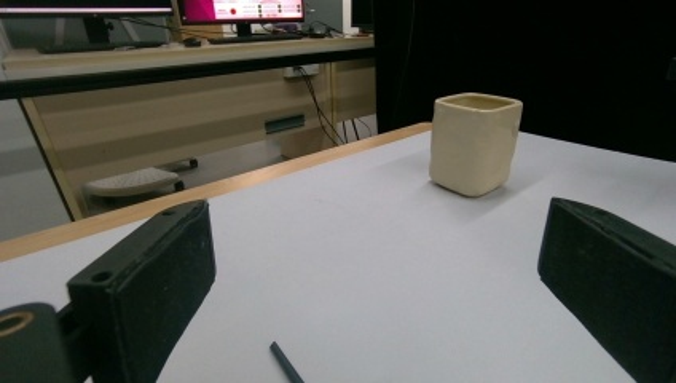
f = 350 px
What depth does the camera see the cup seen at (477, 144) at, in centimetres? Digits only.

37.8

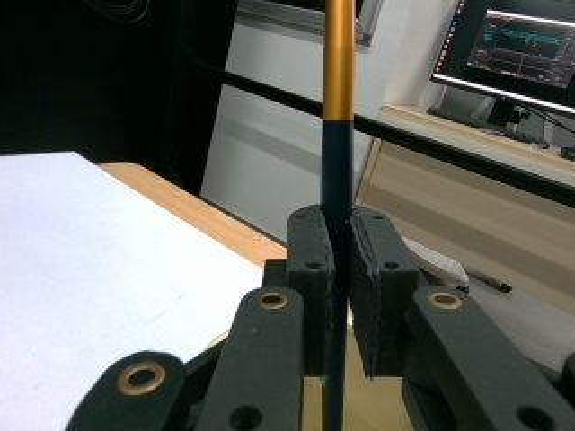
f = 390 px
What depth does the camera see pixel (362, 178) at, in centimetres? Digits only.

141.2

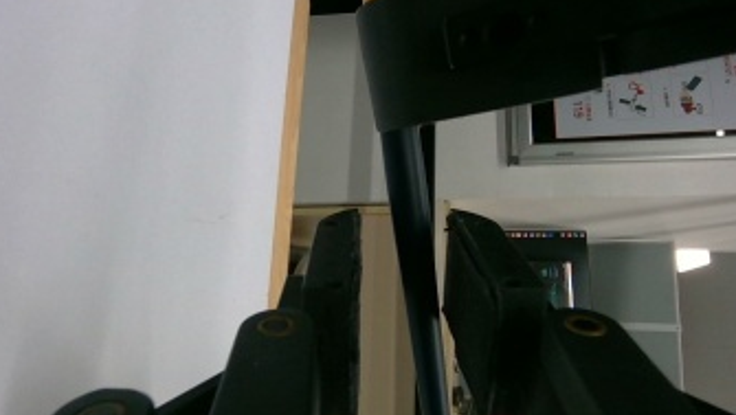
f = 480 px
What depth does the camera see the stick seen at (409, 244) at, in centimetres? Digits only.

8.7

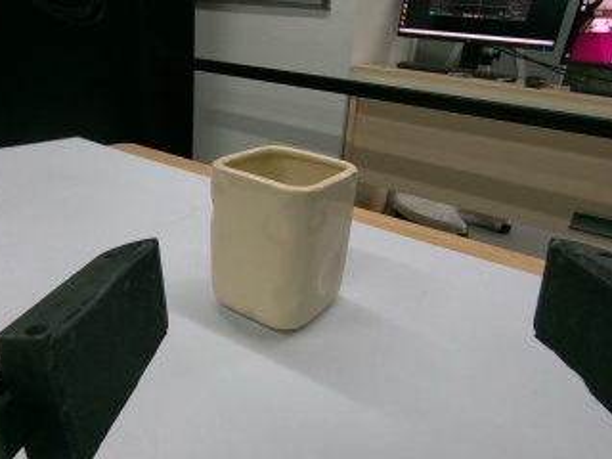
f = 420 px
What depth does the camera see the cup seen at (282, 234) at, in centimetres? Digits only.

24.7

